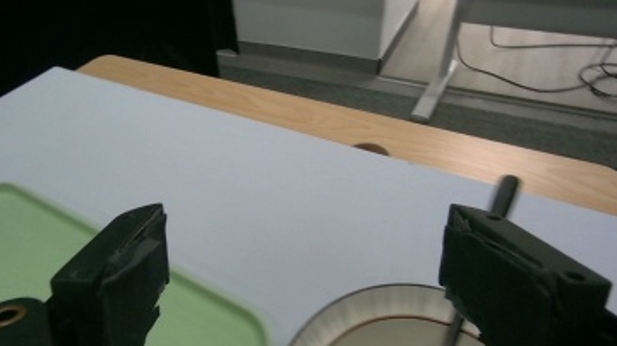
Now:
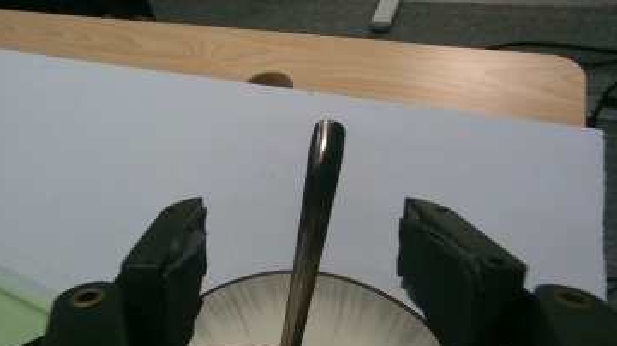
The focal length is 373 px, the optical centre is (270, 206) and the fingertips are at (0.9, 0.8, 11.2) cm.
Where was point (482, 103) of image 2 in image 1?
[547, 192]
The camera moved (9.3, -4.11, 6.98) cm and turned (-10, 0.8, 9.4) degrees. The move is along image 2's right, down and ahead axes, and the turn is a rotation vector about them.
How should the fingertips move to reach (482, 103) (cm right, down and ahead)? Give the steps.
Match in image 1: (547, 192)
Lens distortion: small
Corrected for the turn = (547, 192) rotated by (10, -0.8, -9.4) degrees = (536, 80)
Shift in x = 536 - 482 = 54 px
Pixels from centre = 536 - 270 = 266 px
Depth = (focal length * move right - pixels from centre * move ahead) / shift = (373 * 9.3 - 266 * 6.98) / 54 = (3468.9 - 1856.68) / 54 = 1612.22 / 54 = 29.9 cm
Right of the camera ≈ 17.2 cm
Down from the camera ≈ -8.3 cm
From the fingertips = (right, down, depth) - fingertips = (17.2, -8.3, 29.9) - (0.9, 0.8, 11.2) = (16.3, -9.1, 18.7) cm
Between the fingers? no
